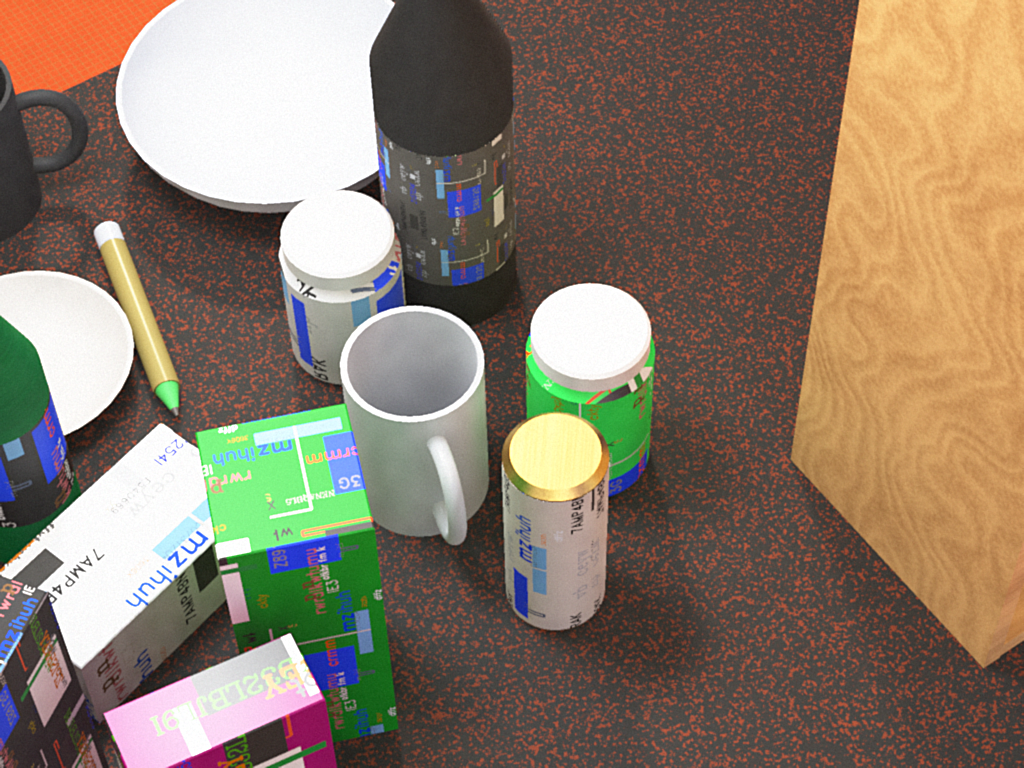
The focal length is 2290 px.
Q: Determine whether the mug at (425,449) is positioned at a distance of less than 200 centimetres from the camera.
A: yes
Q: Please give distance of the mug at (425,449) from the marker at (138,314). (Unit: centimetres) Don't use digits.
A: twenty-three centimetres
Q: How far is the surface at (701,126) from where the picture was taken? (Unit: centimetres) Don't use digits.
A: one hundred forty-three centimetres
